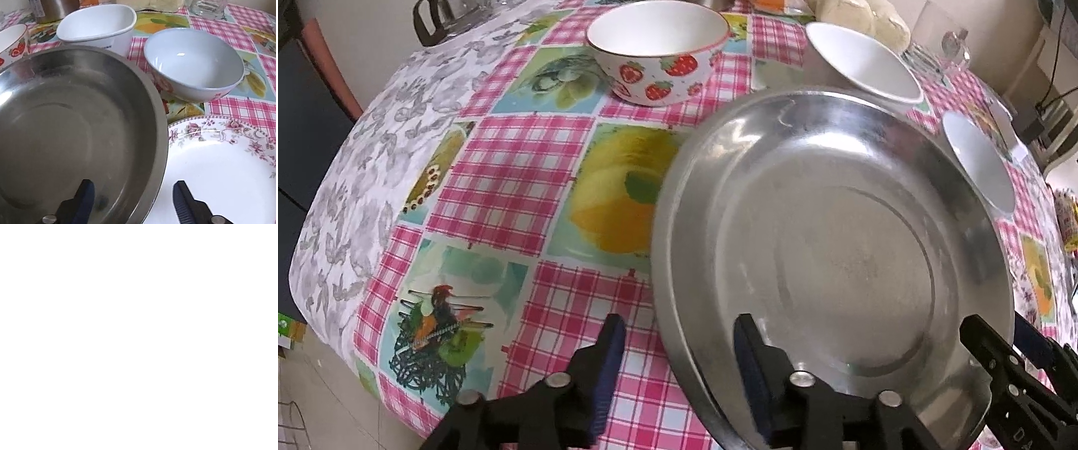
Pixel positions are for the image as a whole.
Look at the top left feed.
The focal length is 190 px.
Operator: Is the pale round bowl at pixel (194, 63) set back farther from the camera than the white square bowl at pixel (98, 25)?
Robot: No
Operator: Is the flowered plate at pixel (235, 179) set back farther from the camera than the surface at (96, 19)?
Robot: No
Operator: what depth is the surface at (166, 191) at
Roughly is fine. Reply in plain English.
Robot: Relative to the camera, the surface at (166, 191) sits at a depth of 0.16 m.
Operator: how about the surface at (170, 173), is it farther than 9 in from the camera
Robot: No
